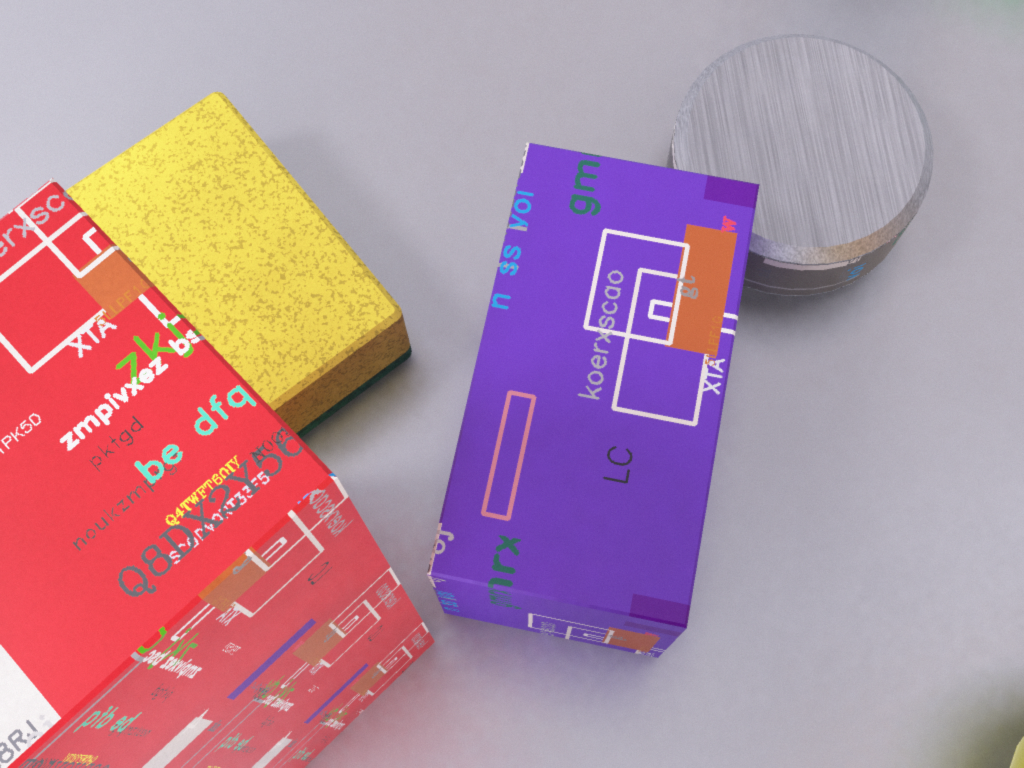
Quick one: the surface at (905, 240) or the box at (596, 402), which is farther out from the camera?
surface at (905, 240)
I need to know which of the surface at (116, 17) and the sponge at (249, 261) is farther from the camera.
surface at (116, 17)
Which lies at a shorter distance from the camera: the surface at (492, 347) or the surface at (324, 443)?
surface at (492, 347)
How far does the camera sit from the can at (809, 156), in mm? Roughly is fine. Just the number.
406
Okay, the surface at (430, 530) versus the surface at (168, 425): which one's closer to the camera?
surface at (168, 425)
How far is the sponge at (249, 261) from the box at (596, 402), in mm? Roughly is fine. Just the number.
125
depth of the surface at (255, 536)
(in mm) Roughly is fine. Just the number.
185
